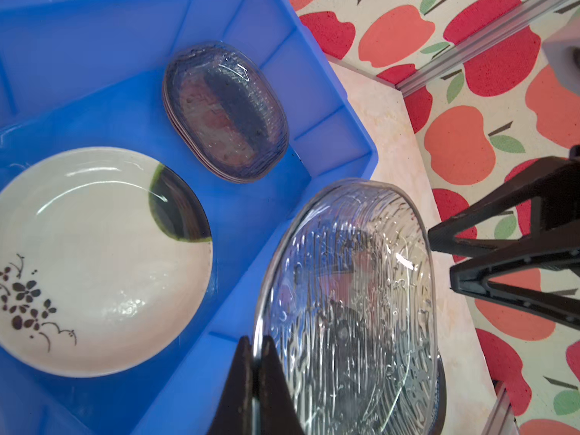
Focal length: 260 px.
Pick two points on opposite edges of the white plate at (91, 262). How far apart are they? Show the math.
True span ≈ 14.8 cm
Edges: (24, 171), (157, 353)
Span in pixels = √((157 - 24)² + (353 - 171)²) = 225 px
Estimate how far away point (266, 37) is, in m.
0.299
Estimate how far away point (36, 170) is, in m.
0.173
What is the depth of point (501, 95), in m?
0.583
